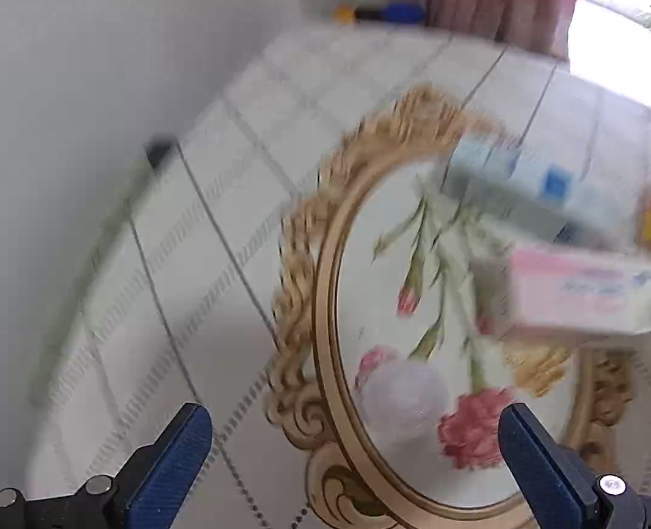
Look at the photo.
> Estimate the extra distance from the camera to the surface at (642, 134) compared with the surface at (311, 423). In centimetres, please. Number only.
5.7
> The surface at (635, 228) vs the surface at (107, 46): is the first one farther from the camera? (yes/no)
no
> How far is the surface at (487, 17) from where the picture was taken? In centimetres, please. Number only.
86.3
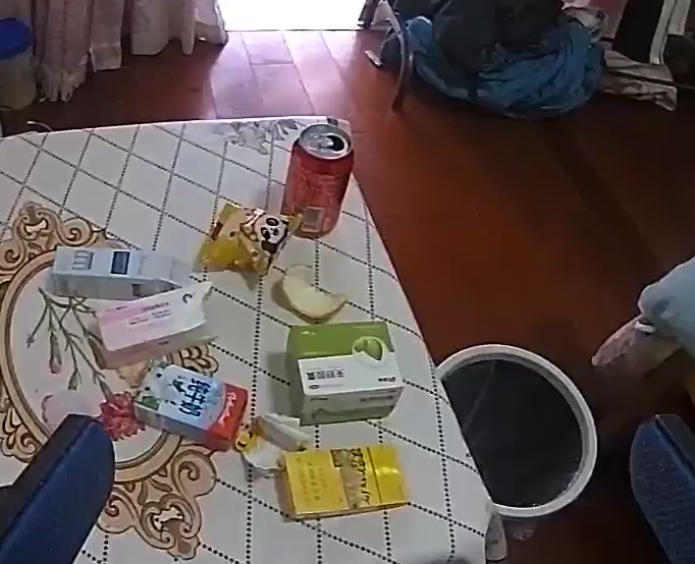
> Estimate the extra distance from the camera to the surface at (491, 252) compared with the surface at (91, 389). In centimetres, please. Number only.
79.3
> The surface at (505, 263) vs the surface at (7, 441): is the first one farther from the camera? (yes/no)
yes
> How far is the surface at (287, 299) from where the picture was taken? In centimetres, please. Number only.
59.3
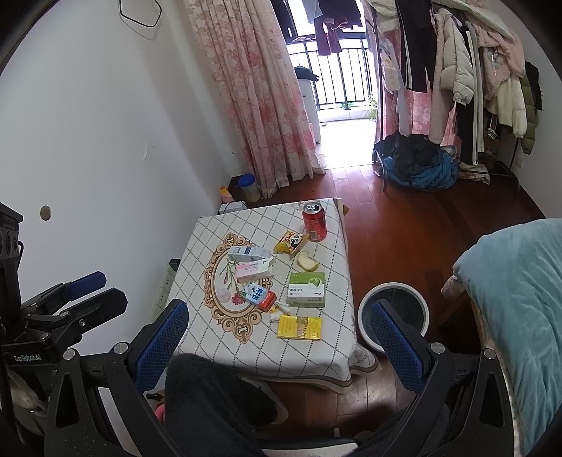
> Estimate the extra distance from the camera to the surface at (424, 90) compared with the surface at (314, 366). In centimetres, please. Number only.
39.2
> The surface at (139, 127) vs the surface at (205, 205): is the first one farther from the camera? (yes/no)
no
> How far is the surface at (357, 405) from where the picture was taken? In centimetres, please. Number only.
61.7
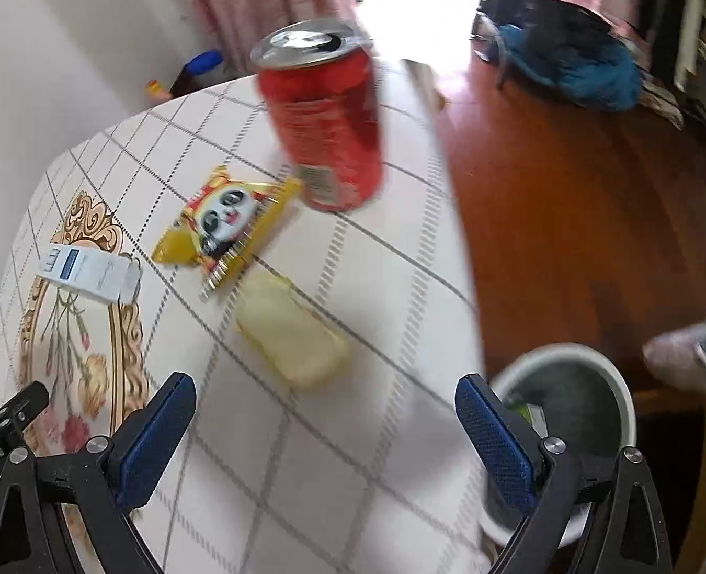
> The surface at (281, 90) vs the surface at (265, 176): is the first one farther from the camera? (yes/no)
no
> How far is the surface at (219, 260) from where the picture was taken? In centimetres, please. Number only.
17.4
